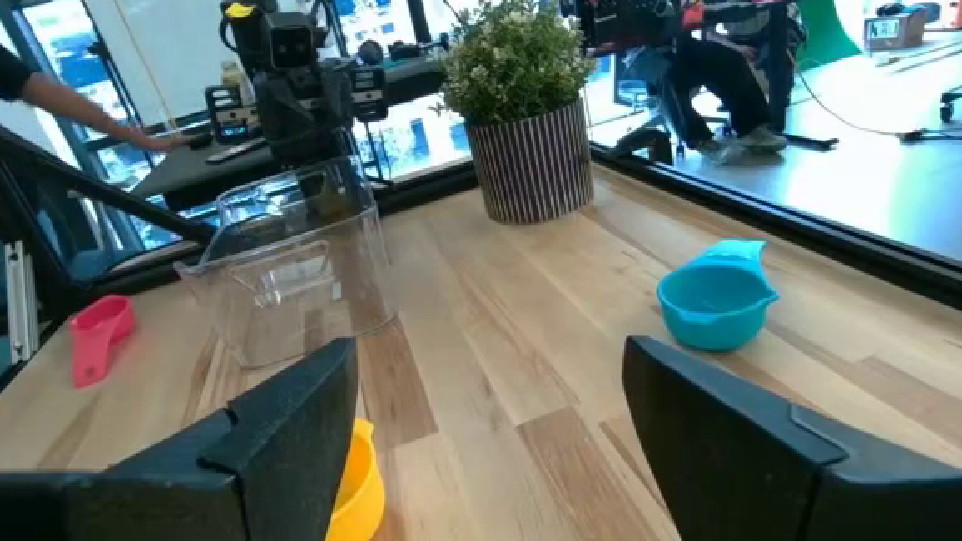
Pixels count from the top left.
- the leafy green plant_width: 13.9 cm
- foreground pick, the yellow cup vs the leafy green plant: The yellow cup
